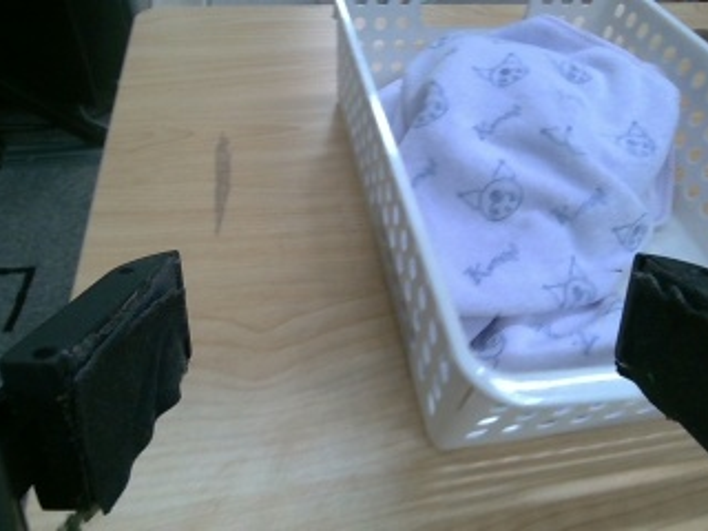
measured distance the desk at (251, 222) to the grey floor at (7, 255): 40.1 inches
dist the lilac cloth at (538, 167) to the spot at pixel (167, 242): 7.7 inches
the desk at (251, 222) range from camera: 10.9 inches
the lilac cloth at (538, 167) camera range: 8.8 inches
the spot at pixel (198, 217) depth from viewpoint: 10.9 inches
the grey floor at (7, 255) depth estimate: 40.5 inches
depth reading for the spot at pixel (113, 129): 12.6 inches
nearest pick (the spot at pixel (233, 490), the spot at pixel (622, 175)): the spot at pixel (233, 490)
